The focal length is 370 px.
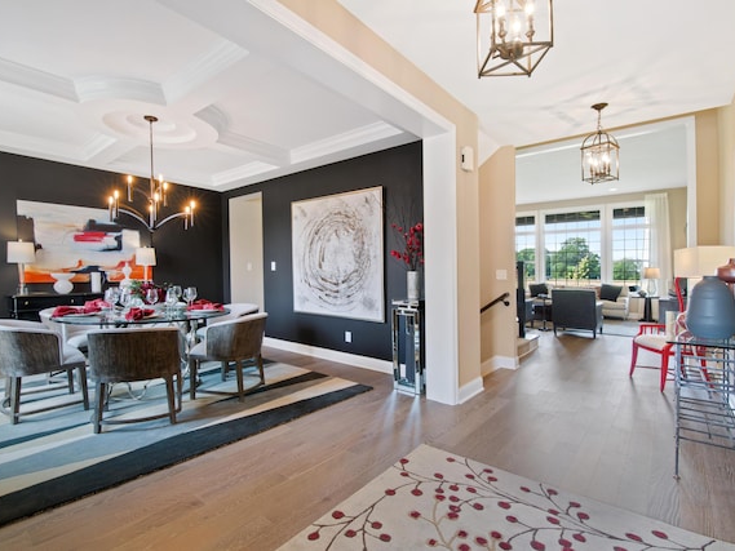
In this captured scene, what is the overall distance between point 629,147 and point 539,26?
445cm

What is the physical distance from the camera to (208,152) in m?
4.88

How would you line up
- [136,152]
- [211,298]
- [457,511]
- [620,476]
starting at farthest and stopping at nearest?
1. [211,298]
2. [136,152]
3. [620,476]
4. [457,511]

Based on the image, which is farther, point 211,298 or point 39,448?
point 211,298

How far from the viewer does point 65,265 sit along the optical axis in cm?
474

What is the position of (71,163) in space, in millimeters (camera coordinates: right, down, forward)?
(-3934, -1491, 4817)

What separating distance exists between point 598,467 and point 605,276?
28.1ft

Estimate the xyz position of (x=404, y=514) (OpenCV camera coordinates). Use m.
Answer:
(0.18, 1.16, 1.83)

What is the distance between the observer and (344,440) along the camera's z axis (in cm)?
261

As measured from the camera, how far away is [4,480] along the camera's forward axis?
6.65 feet

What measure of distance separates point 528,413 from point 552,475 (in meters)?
0.94

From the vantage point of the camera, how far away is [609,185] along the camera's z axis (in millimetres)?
8366

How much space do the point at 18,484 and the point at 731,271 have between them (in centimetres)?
416

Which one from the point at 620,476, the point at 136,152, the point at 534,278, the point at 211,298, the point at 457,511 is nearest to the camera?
the point at 457,511

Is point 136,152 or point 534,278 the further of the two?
point 534,278

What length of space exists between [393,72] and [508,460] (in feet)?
8.54

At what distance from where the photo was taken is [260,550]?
5.23ft

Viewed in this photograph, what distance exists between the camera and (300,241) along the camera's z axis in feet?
16.7

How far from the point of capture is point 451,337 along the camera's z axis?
10.6 feet

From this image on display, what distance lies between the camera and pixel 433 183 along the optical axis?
333cm

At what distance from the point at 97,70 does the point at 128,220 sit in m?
3.03

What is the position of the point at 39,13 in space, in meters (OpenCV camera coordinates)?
(-1.99, -1.59, 2.19)

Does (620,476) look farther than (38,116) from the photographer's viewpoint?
No
